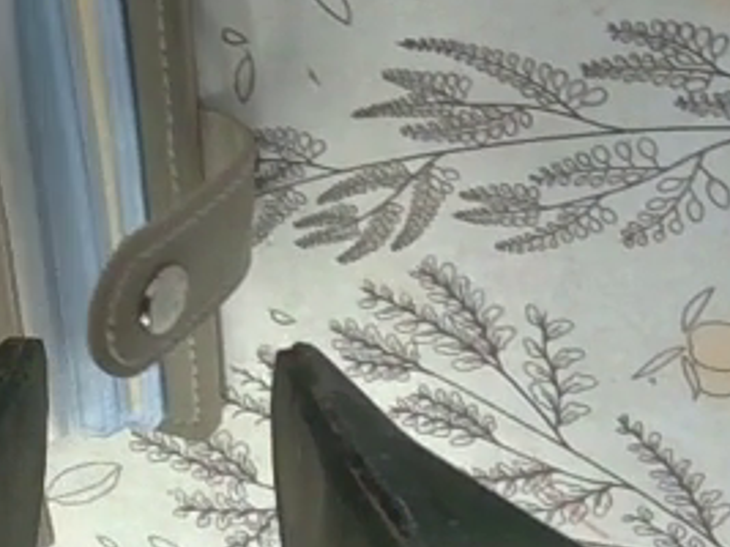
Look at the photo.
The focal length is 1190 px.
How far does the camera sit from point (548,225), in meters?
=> The depth is 0.184 m.
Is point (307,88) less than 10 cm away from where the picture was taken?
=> Nope.
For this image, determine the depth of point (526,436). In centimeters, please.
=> I'd estimate 20.5 cm.
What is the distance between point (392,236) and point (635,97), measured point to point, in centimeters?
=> Approximately 4.3 cm.
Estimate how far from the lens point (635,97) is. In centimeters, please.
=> Somewhere near 17.2 cm.
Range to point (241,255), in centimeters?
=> Somewhere near 17.8 cm.
